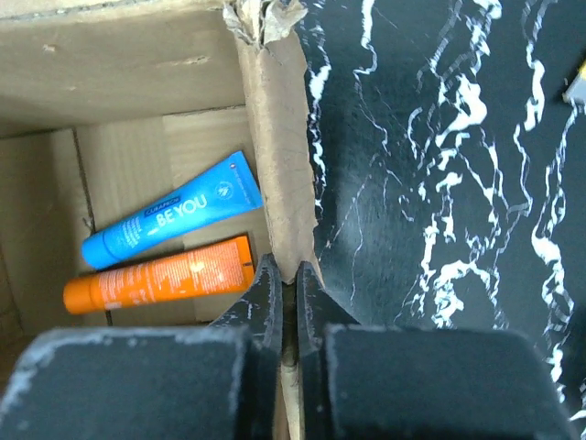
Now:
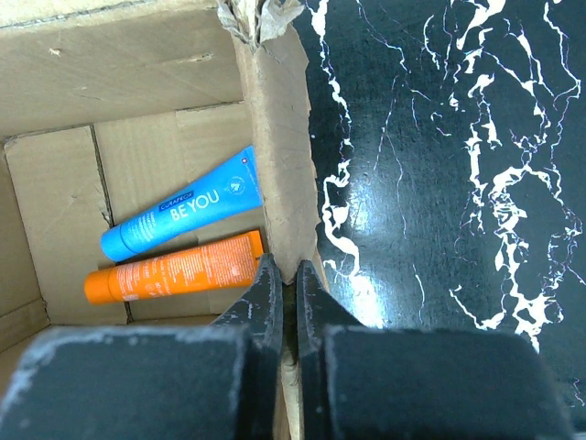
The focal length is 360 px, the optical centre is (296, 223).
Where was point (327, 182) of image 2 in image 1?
hidden
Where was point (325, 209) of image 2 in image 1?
hidden
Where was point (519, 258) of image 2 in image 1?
hidden
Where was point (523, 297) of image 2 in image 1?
hidden
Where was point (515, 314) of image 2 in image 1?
hidden
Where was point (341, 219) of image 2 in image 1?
hidden
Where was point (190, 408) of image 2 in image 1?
on the gripper
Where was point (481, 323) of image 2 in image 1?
hidden
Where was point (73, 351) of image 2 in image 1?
on the gripper
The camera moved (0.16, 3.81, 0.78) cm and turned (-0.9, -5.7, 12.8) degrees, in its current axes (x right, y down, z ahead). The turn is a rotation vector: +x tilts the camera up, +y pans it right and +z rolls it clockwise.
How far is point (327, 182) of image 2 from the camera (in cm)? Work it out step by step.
Match in image 1: hidden, so can't triangulate
Depth: about 30.2 cm
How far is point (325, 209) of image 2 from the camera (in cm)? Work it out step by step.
Match in image 1: hidden, so can't triangulate
Depth: about 30.5 cm
